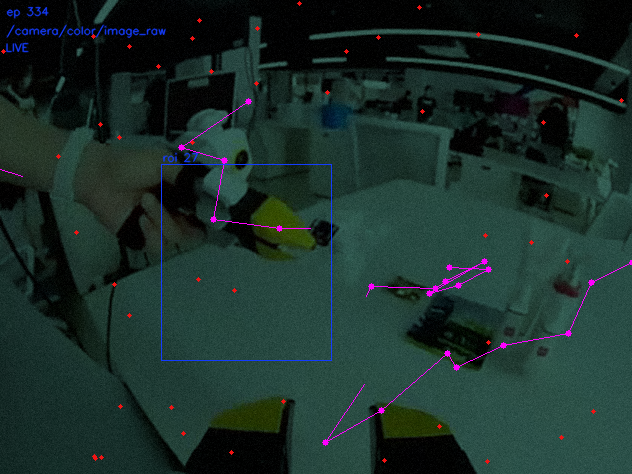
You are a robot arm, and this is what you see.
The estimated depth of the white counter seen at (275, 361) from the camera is 36.0cm.
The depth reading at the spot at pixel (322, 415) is 29.1cm.
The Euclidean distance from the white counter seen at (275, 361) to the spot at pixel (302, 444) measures 11.9cm.
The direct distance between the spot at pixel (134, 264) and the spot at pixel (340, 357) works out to 184.1cm.
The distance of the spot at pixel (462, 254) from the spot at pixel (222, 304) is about 49.7cm.
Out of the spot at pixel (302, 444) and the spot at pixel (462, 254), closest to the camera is the spot at pixel (302, 444).
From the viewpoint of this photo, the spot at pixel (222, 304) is 45.9cm away.
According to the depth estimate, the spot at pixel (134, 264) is 178.6cm from the camera.
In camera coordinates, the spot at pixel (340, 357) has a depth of 37.2cm.
